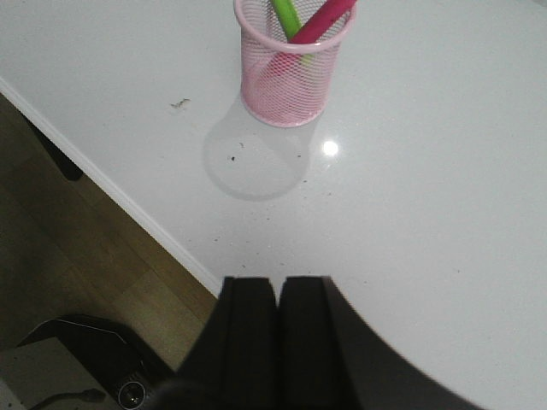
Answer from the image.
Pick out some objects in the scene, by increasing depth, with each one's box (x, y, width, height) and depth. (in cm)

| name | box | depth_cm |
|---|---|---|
| pink marker | [289, 0, 67, 44] | 32.1 |
| pink mesh pen holder | [234, 0, 121, 127] | 33.0 |

